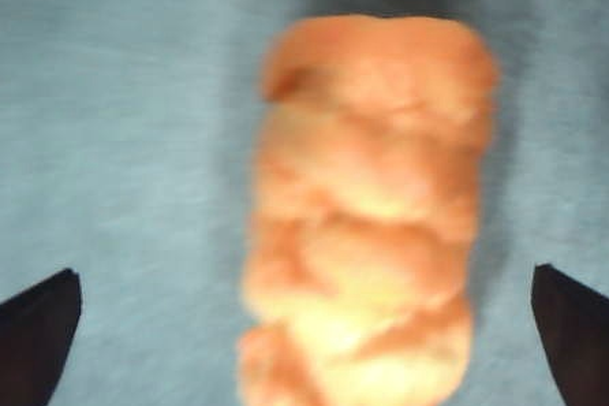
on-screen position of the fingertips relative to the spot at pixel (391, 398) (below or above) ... Above
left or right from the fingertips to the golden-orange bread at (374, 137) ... Right
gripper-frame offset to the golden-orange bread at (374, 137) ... Right by 0.014 m, then up by 0.026 m, then forward by 0.017 m
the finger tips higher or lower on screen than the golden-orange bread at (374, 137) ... Lower
